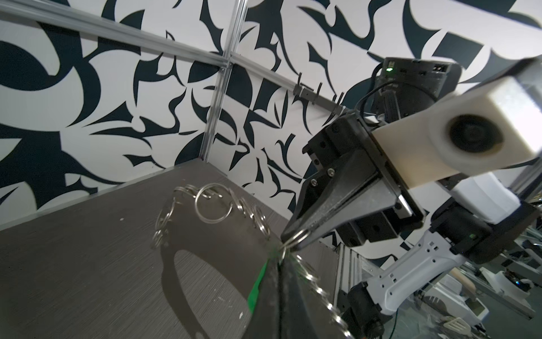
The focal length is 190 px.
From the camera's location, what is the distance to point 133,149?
1.994ft

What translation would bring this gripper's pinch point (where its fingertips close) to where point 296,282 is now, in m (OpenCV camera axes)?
(0.008, -0.008, -0.022)

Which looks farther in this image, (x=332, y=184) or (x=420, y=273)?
(x=420, y=273)

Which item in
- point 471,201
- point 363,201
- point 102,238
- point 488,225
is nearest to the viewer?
point 363,201

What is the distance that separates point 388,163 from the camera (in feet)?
0.474

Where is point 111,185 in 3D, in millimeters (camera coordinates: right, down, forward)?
(-524, 68, 596)

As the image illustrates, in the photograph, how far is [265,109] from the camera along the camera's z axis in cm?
77.2

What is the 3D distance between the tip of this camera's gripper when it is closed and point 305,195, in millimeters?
72

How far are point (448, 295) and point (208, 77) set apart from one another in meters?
1.164

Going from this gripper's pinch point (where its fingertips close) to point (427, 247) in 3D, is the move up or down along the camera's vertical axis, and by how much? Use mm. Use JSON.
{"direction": "down", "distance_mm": 110}

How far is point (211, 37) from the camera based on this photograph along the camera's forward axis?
26.16 inches

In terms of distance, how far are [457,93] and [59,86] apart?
64.3cm

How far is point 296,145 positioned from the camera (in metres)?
0.757

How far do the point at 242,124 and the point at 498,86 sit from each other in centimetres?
80.3

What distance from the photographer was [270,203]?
86.9 cm

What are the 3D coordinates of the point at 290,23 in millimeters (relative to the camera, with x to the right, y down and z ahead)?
(42, -455, 665)

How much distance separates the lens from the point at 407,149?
0.436ft

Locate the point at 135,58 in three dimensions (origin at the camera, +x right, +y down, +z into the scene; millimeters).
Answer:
(-374, -254, 497)

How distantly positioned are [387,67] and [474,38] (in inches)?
22.55

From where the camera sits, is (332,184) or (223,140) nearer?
(332,184)

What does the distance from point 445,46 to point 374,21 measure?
0.206 m

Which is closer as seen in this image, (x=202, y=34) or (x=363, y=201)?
(x=363, y=201)

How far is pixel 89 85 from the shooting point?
0.441 meters

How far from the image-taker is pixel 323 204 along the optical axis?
0.115 metres

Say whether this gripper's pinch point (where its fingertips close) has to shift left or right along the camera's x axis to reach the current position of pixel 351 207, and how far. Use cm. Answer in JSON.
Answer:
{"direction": "right", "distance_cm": 4.8}

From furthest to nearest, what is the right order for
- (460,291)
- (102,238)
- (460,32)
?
(460,291) > (460,32) > (102,238)

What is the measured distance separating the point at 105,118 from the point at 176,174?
29.0cm
